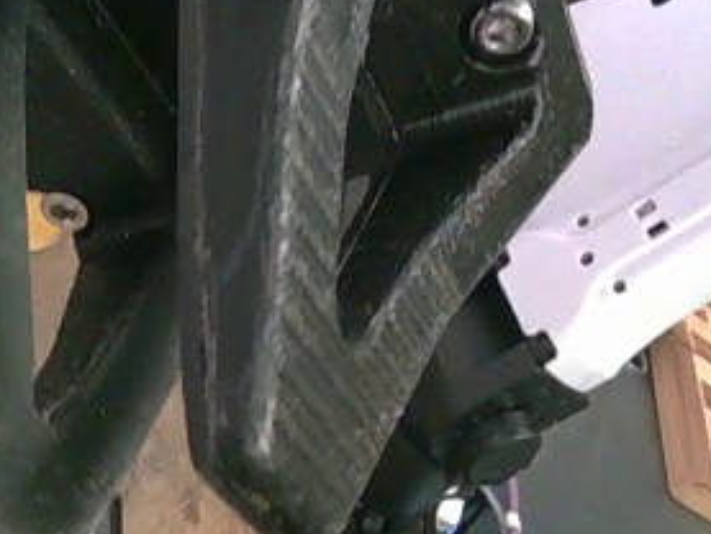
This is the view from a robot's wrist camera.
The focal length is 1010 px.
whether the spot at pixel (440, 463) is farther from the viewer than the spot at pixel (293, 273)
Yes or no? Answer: Yes
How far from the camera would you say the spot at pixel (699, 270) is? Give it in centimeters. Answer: About 40.8 cm
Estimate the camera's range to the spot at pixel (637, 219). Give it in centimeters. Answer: About 41.9 cm
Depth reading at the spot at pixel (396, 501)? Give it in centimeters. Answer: About 49.8 cm
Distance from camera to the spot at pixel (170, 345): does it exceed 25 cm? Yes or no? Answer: No
